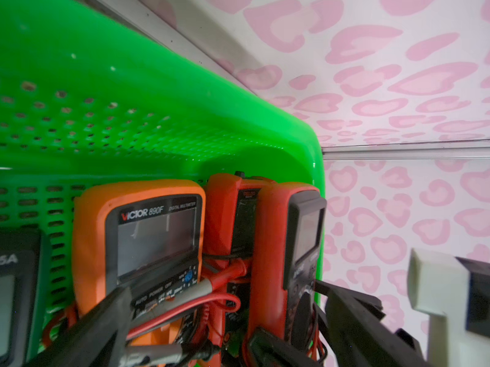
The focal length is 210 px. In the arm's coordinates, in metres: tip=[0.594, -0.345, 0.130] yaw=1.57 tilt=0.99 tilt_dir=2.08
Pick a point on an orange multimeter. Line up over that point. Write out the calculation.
Orange multimeter: at (138, 222)
Spot straight below the gripper: (163, 269)
Gap right in the image: about -0.015 m
Gap up in the image: about 0.030 m
Image right, in the arm's axes = (cos(yaw), sin(yaw)) = (cos(1.57), sin(1.57)) = (0.001, 1.000)
Image up, in the arm's axes = (-sin(yaw), cos(yaw)) = (-1.000, 0.001)
Move = gap right * image right + gap up * image up = -0.015 * (0.001, 1.000) + 0.030 * (-1.000, 0.001) = (-0.030, -0.015) m
New position = tip + move = (0.594, -0.345) + (-0.030, -0.015) = (0.564, -0.360) m
Distance to move = sqrt((-0.030)^2 + (-0.015)^2) = 0.034 m
Lined up before the move (within 0.02 m)? 0.034 >= 0.02, so no
